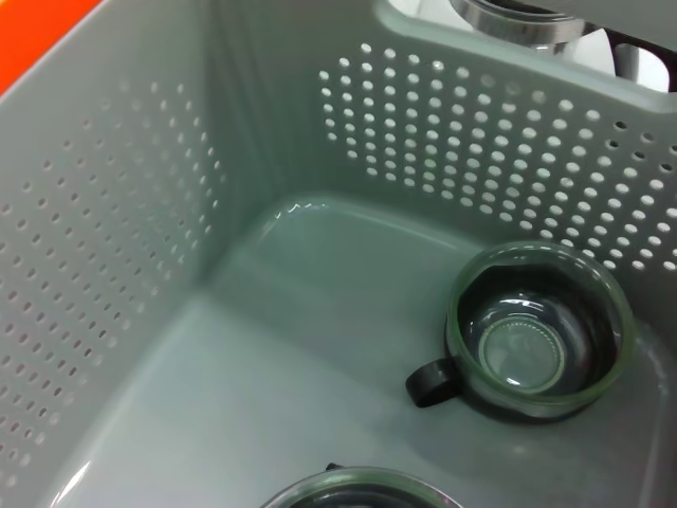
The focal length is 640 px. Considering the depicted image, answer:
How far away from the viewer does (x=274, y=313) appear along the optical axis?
35.6 centimetres

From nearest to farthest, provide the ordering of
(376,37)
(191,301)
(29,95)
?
(29,95) → (376,37) → (191,301)

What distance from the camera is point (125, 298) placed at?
31.4 cm

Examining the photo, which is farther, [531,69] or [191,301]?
[191,301]

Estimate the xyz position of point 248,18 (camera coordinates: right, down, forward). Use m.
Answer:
(-0.036, -0.102, 0.278)

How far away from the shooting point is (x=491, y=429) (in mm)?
320

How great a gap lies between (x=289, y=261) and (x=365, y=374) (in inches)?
2.97

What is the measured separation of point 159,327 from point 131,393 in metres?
0.04

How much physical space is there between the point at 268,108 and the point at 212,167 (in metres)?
0.04

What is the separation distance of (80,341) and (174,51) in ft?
0.45

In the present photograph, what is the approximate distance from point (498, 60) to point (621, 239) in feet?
0.37

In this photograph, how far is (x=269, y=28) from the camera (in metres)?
0.28

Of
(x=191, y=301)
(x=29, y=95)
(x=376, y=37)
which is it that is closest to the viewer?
(x=29, y=95)

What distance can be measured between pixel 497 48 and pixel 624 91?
0.05 meters

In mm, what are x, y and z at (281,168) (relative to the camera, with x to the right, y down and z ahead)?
(-28, -50, 365)

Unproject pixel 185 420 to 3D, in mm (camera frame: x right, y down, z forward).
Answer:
(-76, 85, 338)

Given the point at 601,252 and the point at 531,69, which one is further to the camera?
the point at 601,252

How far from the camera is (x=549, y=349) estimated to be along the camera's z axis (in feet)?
1.07

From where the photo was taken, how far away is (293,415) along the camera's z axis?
0.33 metres

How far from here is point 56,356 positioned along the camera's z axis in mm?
288

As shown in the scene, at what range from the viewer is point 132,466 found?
0.33 m

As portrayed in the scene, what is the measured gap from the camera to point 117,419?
341 mm

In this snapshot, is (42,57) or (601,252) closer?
(42,57)
